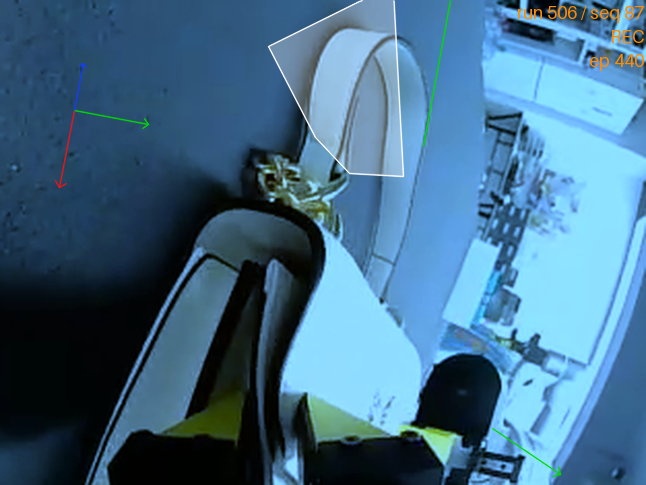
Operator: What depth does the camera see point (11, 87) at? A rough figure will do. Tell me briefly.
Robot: Along the camera's viewing axis, point (11, 87) is 6 centimeters out.
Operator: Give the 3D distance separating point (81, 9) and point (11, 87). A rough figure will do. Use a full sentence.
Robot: The actual distance between point (81, 9) and point (11, 87) is close to 2 centimeters.
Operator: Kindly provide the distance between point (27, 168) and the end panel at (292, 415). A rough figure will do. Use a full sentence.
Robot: The estimated distance from the end panel at (292, 415) to point (27, 168) is 9 centimeters.
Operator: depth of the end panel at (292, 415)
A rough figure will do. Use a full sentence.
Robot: The camera depth at the end panel at (292, 415) is 11 centimeters.
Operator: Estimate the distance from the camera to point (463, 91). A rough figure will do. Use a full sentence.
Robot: From the viewpoint of this photo, point (463, 91) is 41 centimeters away.
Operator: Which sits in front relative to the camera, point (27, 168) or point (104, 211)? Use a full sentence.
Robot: Measured from the camera, the closer of point (27, 168) and point (104, 211) is point (27, 168).
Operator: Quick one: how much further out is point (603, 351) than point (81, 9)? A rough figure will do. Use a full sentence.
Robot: Compared with point (81, 9), point (603, 351) is farther from the lens by 449 centimeters.
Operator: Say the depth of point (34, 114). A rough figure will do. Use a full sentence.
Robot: From the viewpoint of this photo, point (34, 114) is 6 centimeters away.
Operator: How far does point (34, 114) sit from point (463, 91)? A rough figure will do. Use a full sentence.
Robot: Measured in 3D, the distance from point (463, 91) to point (34, 114) is 42 centimeters.
